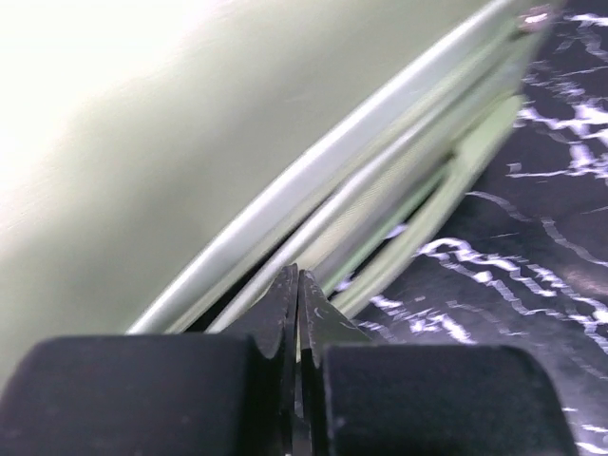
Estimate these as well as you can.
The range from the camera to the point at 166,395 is 3.3 cm.
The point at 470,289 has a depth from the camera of 24.2 cm.
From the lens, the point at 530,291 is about 23.2 cm away.
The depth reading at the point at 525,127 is 27.4 cm.
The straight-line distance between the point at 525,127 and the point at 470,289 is 13.2 cm.
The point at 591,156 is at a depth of 25.4 cm.
